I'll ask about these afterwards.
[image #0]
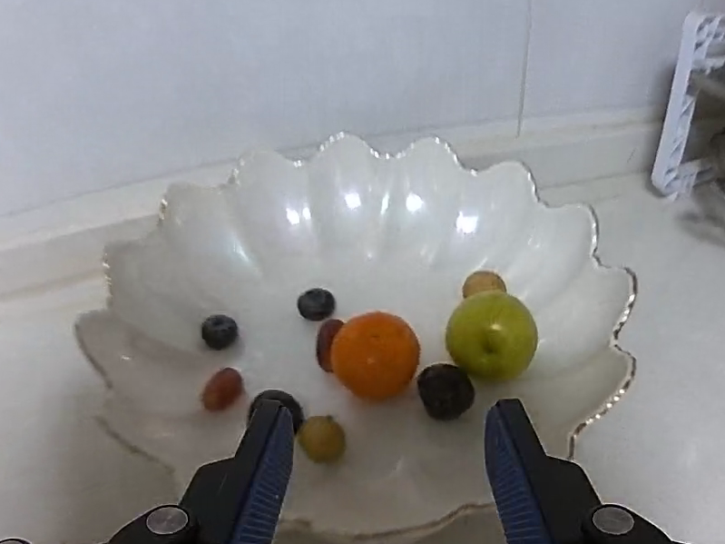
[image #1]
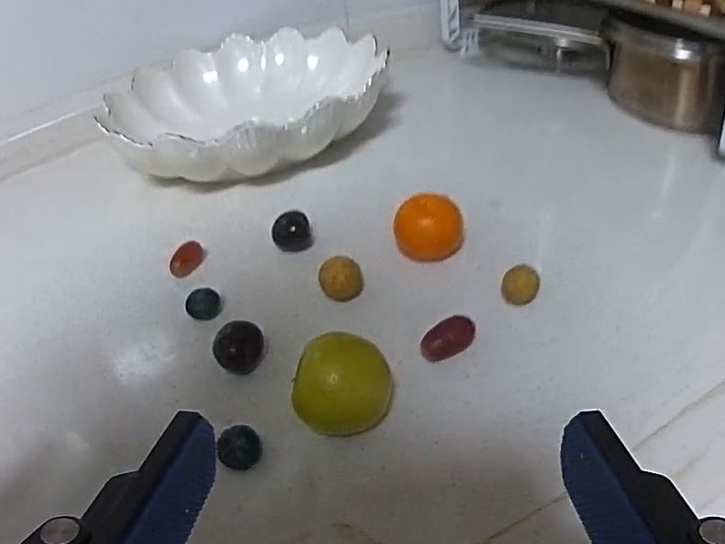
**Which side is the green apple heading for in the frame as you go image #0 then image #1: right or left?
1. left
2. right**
1. left

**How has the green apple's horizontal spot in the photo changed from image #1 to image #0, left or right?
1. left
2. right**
2. right

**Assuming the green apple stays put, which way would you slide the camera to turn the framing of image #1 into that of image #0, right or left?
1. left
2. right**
1. left

